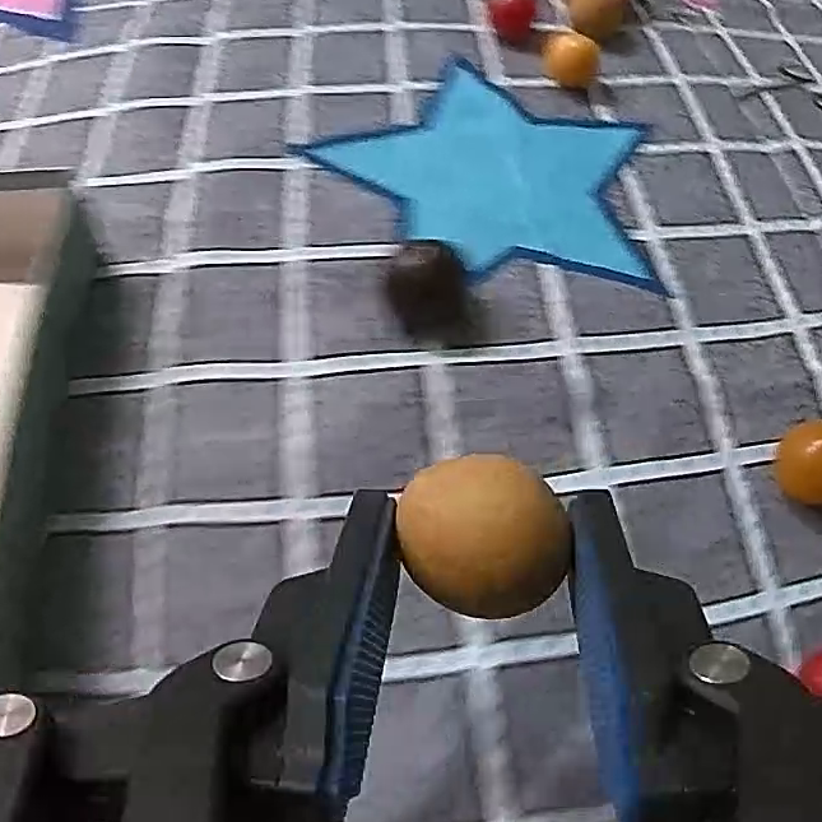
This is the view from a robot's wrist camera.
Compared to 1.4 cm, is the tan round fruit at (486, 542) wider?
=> Yes
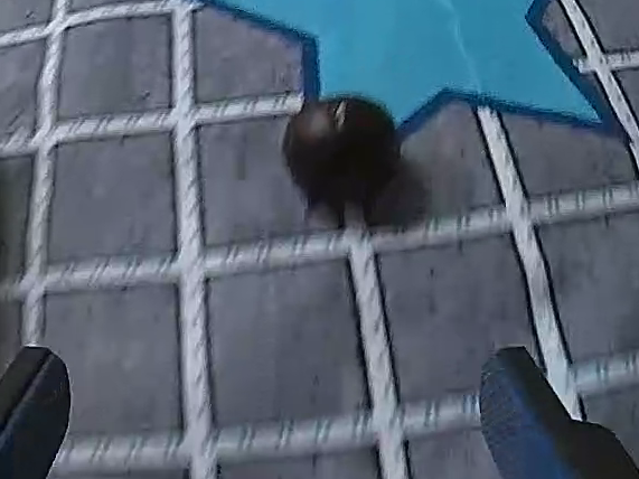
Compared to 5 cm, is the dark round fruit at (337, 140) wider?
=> No
